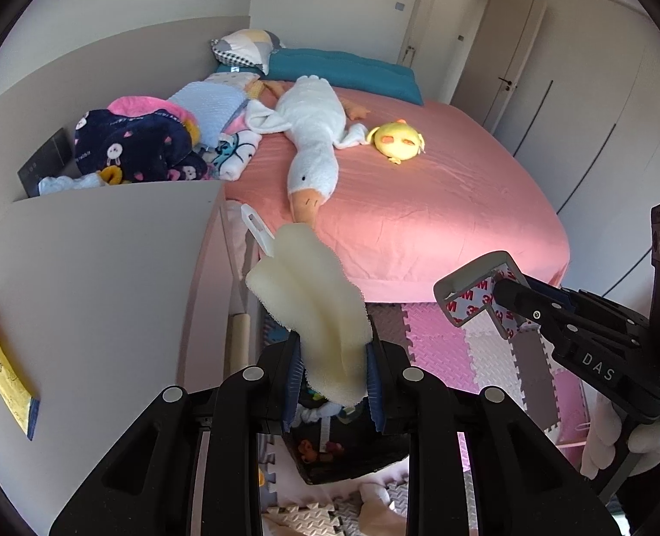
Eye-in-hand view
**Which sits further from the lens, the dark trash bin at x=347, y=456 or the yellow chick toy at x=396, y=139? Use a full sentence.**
Out of the yellow chick toy at x=396, y=139 and the dark trash bin at x=347, y=456, the one further from the camera is the yellow chick toy.

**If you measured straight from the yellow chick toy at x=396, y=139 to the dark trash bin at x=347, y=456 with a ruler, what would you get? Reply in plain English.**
Straight-line distance, the yellow chick toy at x=396, y=139 to the dark trash bin at x=347, y=456: 108.7 cm.

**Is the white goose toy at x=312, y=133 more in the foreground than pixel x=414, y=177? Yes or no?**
Yes.

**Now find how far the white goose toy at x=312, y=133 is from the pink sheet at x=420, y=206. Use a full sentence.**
The distance of the pink sheet at x=420, y=206 from the white goose toy at x=312, y=133 is about 40.7 cm.

